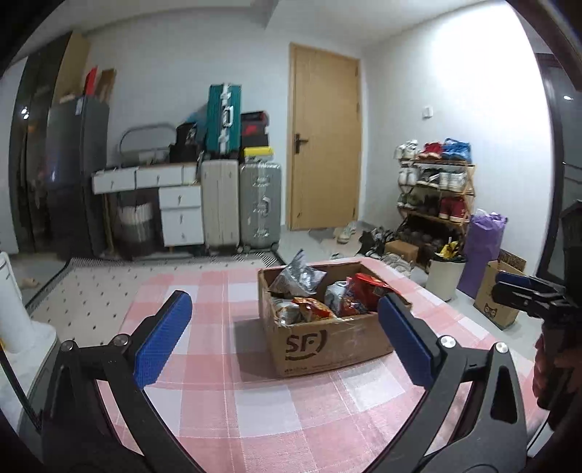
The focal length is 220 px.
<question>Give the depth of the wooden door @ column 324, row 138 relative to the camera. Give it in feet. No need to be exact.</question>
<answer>around 9 ft</answer>
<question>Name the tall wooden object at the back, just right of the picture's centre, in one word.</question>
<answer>door</answer>
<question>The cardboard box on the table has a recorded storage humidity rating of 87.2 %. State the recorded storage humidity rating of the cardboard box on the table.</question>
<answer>87.2 %</answer>
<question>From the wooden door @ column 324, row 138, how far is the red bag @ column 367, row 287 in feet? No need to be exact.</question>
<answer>around 9 ft</answer>
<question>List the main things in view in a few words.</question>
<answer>cardboard boxes, snack bags, table, suitcases, shoe rack, door, drawers</answer>
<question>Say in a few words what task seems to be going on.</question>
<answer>picking bags from a box</answer>
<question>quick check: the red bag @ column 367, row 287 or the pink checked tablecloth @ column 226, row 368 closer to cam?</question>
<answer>the pink checked tablecloth</answer>
